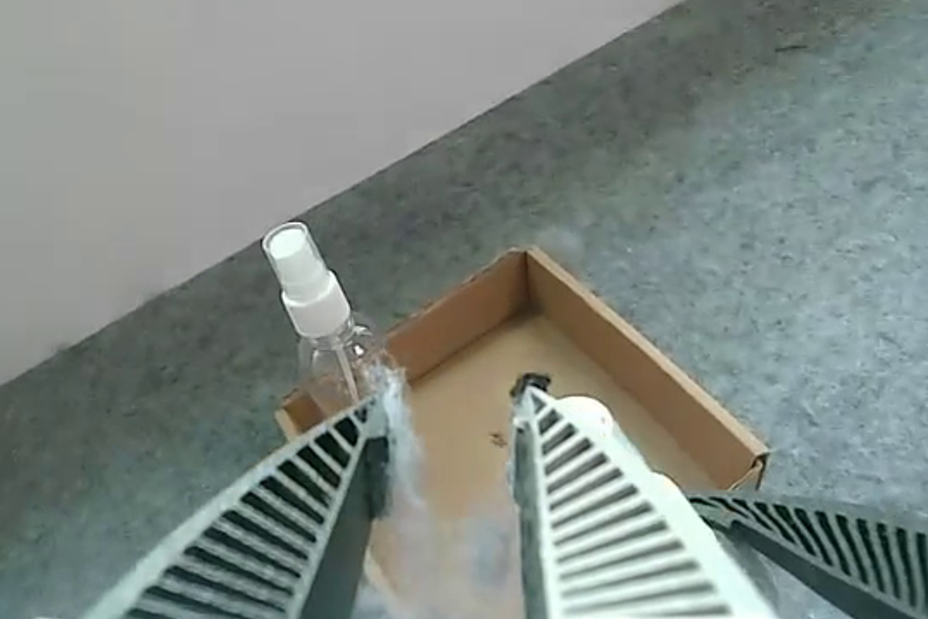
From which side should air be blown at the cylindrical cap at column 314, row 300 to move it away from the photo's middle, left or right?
Right.

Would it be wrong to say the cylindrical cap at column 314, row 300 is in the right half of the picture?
Yes.

